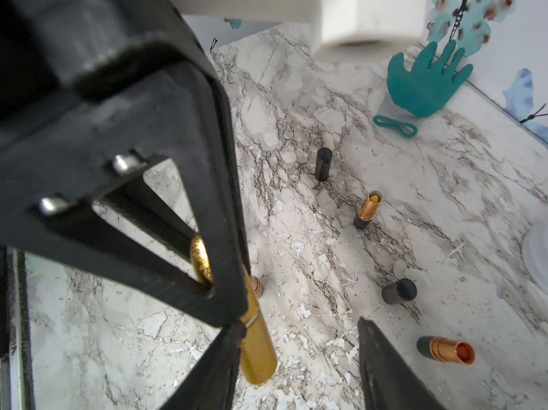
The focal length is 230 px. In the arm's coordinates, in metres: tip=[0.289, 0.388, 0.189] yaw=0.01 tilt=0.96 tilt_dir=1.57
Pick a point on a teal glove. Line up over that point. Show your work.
Teal glove: pixel (422, 88)
Where the gripper would land: (292, 338)
Gap right in the picture ≈ 0.215 m
Gap up in the picture ≈ 0.345 m
Picture right, in the arm's axes = (cos(yaw), sin(yaw)) = (cos(0.01), sin(0.01)) = (1.000, 0.010)
Picture up, in the arm's axes = (-sin(yaw), cos(yaw)) = (-0.010, 1.000)
Move = gap right * picture right + gap up * picture up = 0.215 * (1.000, 0.010) + 0.345 * (-0.010, 1.000) = (0.212, 0.347) m
Target = tip + move = (0.289, 0.388) + (0.212, 0.347) = (0.501, 0.735) m
Distance to move = sqrt(0.212^2 + 0.347^2) = 0.407 m
Lined up already (within 0.02 m)? 0.407 >= 0.02, so no
